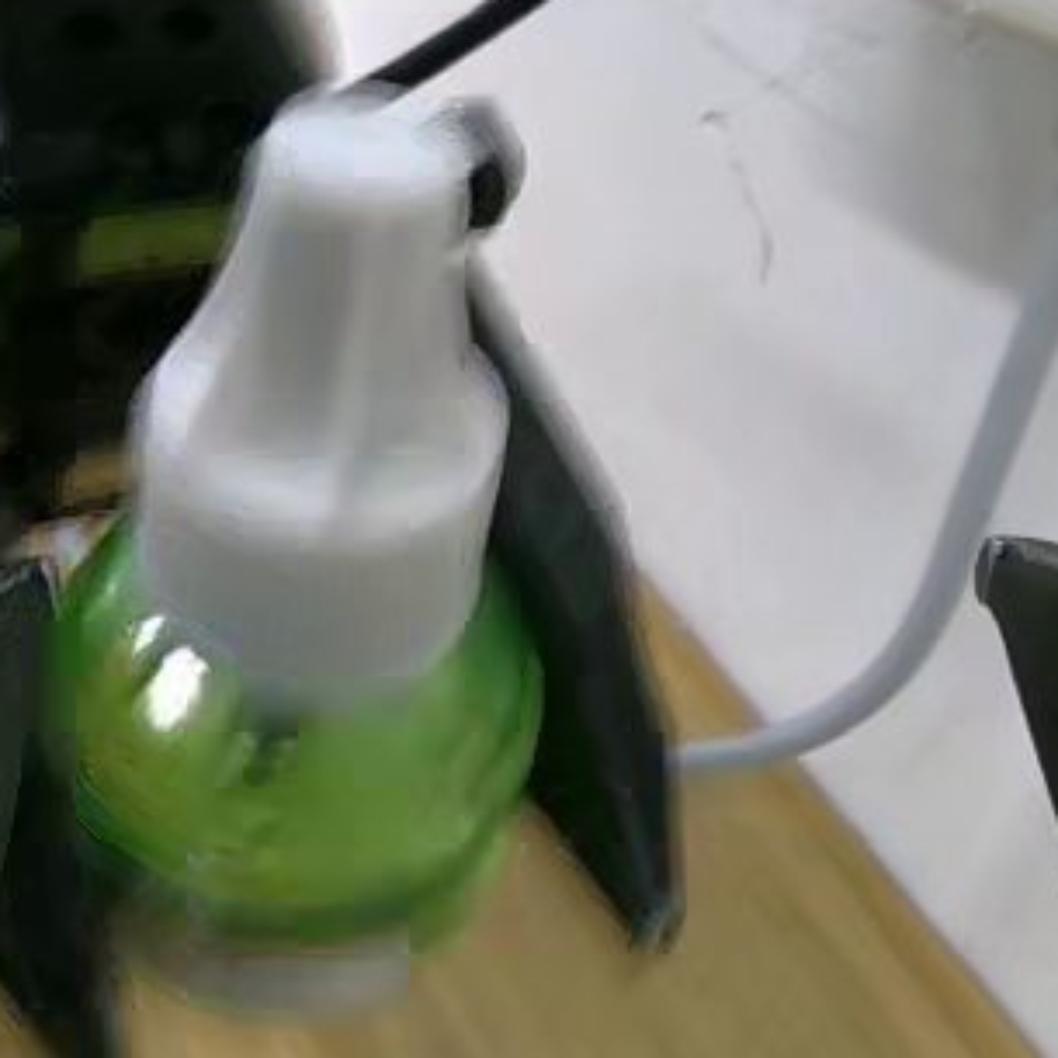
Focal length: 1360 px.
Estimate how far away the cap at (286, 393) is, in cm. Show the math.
Physical size ≈ 2.5 cm
Edges: (155, 374), (505, 425)
Size in pixels = √((505 - 155)² + (425 - 374)²) = 354 px
Depth = focal length × physical size / size in pixels = 1360 × 2.5 / 354 = 9.6 cm
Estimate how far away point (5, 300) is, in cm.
12.5
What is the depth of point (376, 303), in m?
0.08
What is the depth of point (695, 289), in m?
0.30
